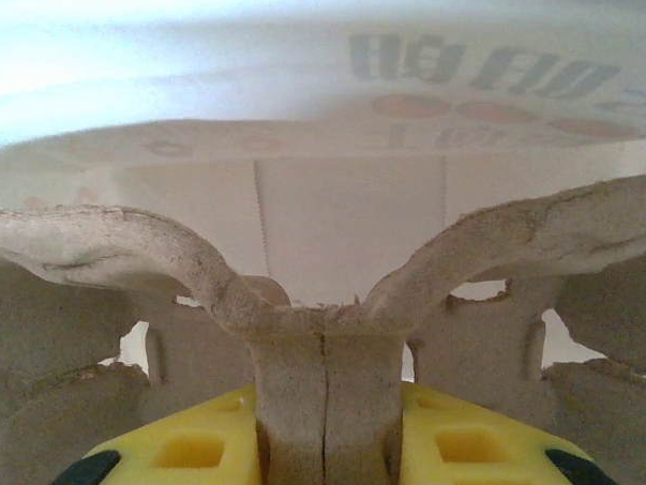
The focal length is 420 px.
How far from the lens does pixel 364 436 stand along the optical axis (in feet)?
0.232

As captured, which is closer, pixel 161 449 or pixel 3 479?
pixel 161 449

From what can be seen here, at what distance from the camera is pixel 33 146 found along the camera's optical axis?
0.190 meters

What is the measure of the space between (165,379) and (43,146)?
5.41 inches

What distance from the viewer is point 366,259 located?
0.185 meters

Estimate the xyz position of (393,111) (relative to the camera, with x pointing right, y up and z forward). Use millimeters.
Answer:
(29, 53, 174)

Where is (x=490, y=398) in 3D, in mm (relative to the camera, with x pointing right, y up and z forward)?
(43, -41, 109)

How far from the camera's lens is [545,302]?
0.113 metres

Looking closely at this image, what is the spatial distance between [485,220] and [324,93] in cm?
11.7

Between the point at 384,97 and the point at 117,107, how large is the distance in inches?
4.13

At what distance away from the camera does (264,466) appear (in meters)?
0.072

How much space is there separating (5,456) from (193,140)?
0.413ft

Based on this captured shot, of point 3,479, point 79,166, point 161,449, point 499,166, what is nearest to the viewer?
point 161,449

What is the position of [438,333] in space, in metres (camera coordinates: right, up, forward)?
(0.029, -0.023, 0.106)

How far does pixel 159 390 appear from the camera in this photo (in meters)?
0.118

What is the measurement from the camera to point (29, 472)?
10.2cm

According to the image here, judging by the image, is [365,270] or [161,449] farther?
[365,270]

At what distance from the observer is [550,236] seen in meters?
0.076

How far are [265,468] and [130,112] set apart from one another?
0.142 m

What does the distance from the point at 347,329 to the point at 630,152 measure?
0.153m

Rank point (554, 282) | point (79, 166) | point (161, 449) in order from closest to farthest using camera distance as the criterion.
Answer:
point (161, 449)
point (554, 282)
point (79, 166)

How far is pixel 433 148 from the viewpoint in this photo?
0.578 ft

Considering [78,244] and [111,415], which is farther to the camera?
[111,415]
